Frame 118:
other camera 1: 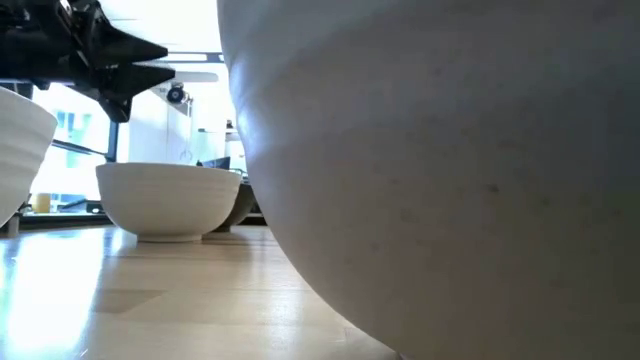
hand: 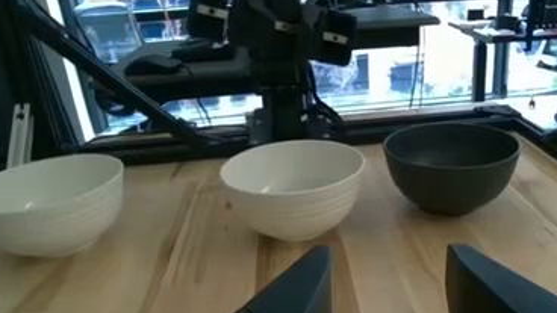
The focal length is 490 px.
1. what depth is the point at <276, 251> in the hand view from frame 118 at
50.5cm.
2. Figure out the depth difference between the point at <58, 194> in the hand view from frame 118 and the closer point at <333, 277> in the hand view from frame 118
15.9cm.
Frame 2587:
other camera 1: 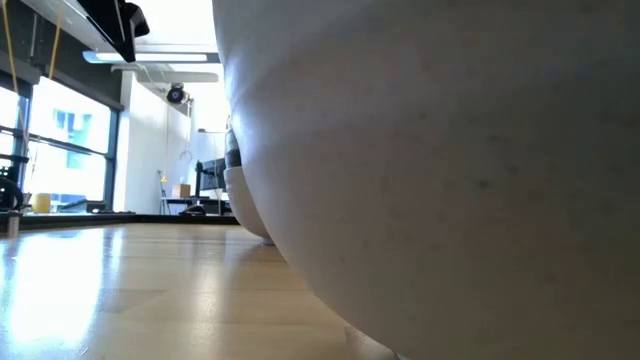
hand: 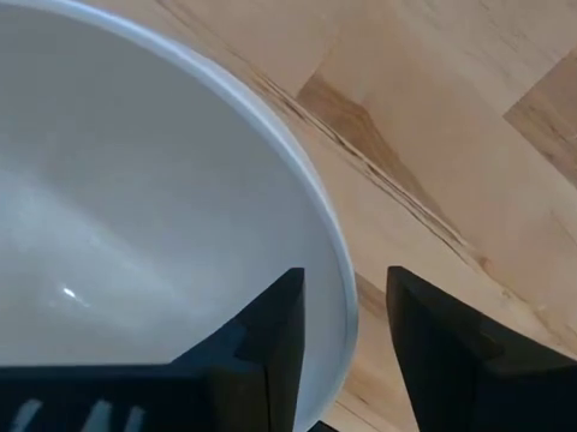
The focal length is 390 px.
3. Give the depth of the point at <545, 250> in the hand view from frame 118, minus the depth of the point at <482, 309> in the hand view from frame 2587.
26.4cm.
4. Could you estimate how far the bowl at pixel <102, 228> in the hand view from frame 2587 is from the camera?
15.6cm.
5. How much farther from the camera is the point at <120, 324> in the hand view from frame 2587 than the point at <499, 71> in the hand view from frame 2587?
2.5cm.
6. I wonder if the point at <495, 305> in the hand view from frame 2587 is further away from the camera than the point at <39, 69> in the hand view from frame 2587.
Yes.
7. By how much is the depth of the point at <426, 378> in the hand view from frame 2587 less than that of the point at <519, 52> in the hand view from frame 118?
333.7cm.
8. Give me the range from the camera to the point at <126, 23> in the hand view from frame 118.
362.0cm.
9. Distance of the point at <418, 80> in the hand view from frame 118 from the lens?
335.6cm.
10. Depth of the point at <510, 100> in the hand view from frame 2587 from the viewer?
13.8cm.
